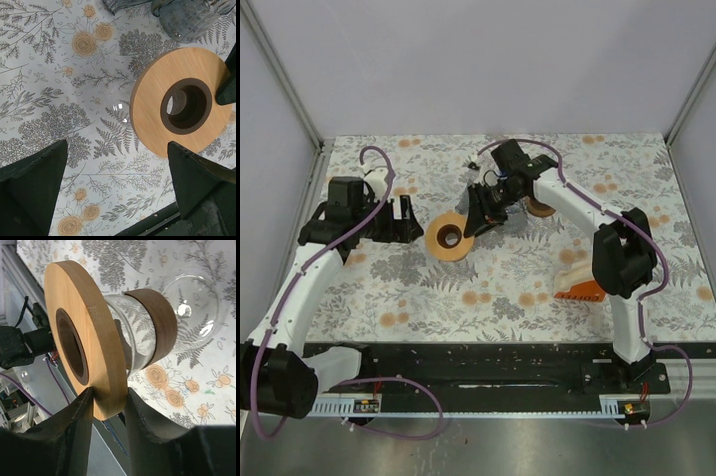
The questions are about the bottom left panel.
What left-right shift would put the TCP in line with the dripper located at (x=98, y=331) (millimeters)?
Answer: Something like 5 millimeters left.
How far does the camera sit from the dripper located at (x=98, y=331) (millimeters)?
Answer: Close to 109 millimeters.
